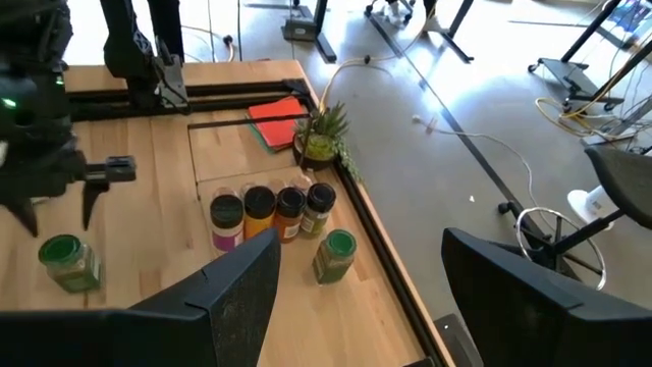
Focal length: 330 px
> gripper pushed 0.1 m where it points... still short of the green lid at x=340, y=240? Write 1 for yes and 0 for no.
1
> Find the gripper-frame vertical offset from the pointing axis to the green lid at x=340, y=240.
0.182 m down
